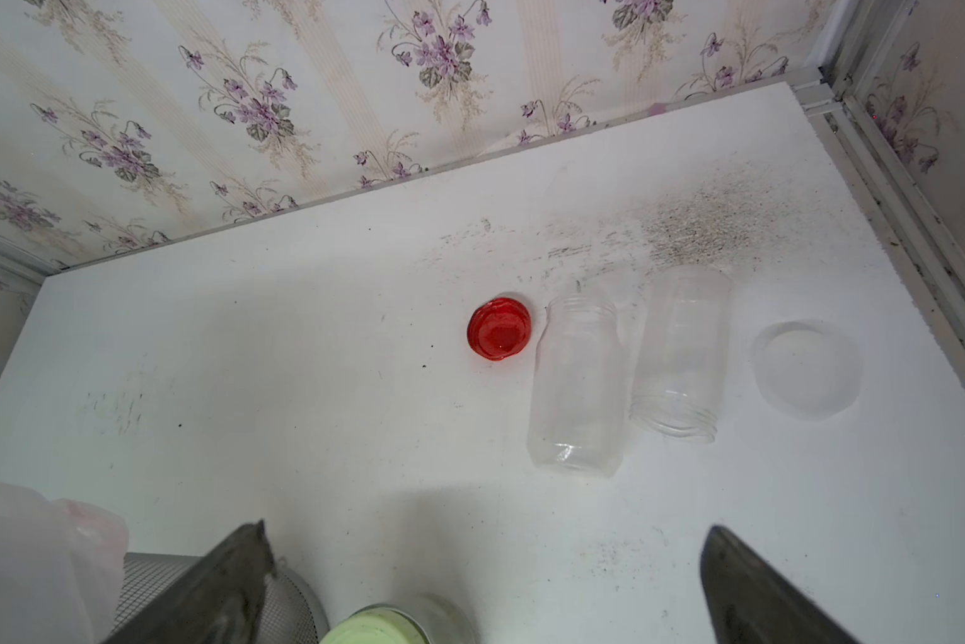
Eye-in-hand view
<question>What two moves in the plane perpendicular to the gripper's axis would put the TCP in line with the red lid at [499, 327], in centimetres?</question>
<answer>right 1.6 centimetres and down 12.1 centimetres</answer>
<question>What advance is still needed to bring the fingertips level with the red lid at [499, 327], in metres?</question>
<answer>0.315 metres</answer>
